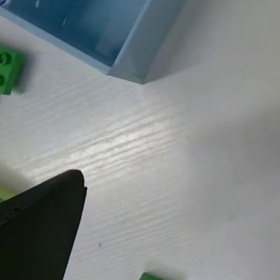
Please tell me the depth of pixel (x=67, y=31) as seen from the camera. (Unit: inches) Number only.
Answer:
11.7
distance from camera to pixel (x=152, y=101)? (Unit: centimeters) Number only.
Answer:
29.0
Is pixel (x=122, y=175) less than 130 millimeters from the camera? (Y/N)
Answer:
N
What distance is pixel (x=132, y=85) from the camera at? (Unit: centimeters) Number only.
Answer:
29.3
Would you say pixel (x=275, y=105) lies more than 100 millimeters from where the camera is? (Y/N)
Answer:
Y
